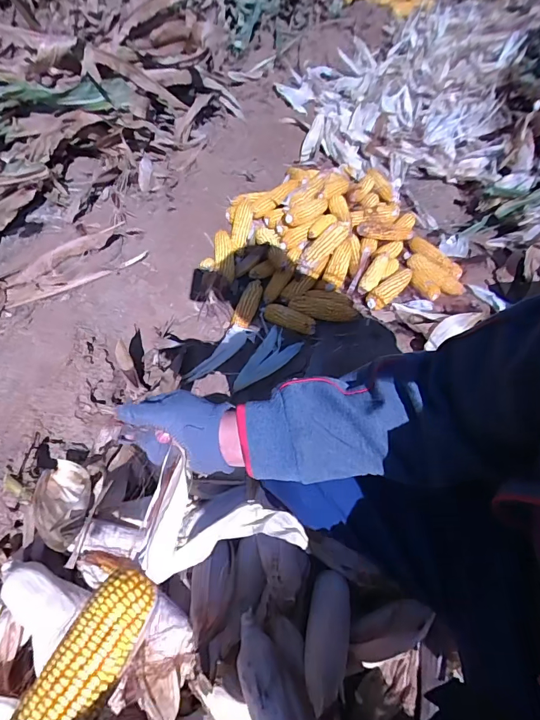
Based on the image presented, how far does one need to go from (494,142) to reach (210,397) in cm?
169.7

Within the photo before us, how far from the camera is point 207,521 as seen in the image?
67.9cm

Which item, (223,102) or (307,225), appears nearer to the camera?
(307,225)

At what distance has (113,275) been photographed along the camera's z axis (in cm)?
101.4

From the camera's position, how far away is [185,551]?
0.389 m

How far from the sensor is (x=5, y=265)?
115.1 cm

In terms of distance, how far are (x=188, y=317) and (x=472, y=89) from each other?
1.981m

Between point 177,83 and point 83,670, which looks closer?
point 83,670

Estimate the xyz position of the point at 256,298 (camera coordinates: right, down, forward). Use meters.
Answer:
(-0.036, -0.162, 1.093)

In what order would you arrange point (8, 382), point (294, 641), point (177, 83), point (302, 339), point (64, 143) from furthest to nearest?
point (177, 83) > point (64, 143) > point (302, 339) > point (8, 382) > point (294, 641)

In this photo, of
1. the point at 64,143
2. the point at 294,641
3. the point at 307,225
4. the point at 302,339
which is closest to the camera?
the point at 294,641

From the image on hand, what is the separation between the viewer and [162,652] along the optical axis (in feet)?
1.854

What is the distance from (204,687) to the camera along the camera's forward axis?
1.719ft

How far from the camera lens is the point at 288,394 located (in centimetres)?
40.0

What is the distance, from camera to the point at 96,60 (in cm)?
138.7

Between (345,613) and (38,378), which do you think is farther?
(38,378)

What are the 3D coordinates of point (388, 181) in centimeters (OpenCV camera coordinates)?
(42.8, -64.5, 150.0)

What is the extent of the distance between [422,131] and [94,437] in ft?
5.868

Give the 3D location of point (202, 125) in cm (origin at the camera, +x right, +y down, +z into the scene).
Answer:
(-24.9, -85.9, 151.6)

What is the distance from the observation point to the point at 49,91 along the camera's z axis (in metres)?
1.286

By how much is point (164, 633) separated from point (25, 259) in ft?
3.423

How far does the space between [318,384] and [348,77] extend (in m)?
2.101

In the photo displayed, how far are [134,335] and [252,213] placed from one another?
0.538 m
